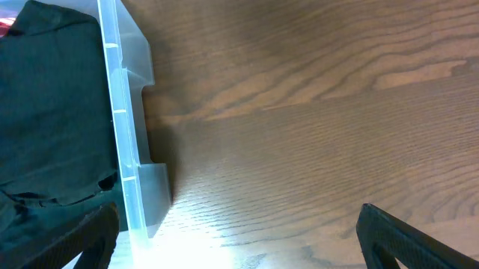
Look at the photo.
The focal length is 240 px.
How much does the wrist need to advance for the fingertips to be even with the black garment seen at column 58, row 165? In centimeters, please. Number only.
12.7
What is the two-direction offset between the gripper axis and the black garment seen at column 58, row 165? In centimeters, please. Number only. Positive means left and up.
17.5, -5.5
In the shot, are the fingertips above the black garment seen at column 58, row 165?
no
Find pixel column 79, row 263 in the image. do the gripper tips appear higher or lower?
higher
